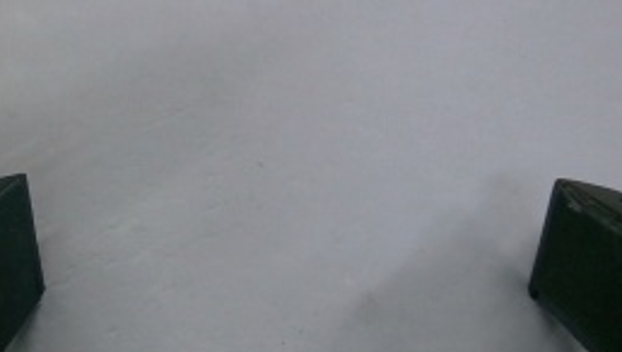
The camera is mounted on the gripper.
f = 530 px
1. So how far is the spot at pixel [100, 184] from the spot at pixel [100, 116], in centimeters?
About 1.6 centimeters
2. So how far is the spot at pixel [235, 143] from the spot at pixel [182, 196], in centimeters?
About 1.6 centimeters
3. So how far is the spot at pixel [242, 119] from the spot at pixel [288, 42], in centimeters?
About 2.4 centimeters
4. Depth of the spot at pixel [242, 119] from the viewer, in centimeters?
About 11.3 centimeters
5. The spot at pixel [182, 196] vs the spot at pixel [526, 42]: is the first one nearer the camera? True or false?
True
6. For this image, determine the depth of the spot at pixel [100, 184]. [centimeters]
About 10.2 centimeters
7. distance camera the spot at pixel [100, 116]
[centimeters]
About 11.0 centimeters
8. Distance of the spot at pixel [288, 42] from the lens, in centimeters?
About 12.5 centimeters
